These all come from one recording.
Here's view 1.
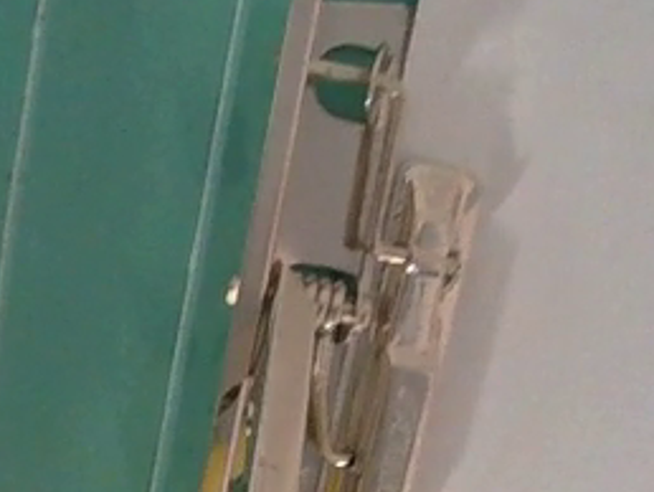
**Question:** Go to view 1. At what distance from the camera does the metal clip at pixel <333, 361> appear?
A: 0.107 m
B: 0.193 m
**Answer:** A

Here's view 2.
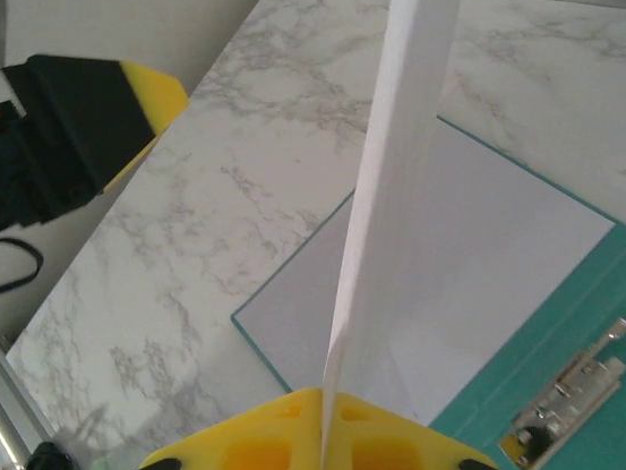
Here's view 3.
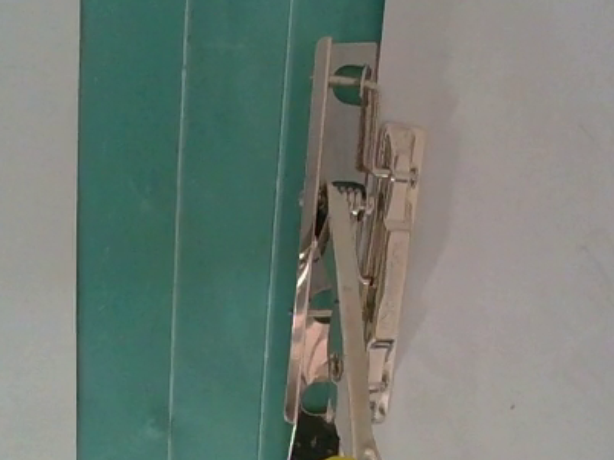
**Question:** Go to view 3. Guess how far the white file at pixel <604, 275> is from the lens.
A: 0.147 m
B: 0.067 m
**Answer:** A

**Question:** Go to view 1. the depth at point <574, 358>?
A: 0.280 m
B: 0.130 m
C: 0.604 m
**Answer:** B

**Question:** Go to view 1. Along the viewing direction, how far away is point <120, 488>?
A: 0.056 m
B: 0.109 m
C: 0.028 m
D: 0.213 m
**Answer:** B

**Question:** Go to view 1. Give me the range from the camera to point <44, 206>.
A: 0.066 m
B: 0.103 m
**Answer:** B

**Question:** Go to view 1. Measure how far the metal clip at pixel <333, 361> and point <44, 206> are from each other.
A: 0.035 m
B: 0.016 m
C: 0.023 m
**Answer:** A

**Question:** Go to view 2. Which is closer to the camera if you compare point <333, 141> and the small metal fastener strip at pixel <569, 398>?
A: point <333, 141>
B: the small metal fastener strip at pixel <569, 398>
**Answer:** B

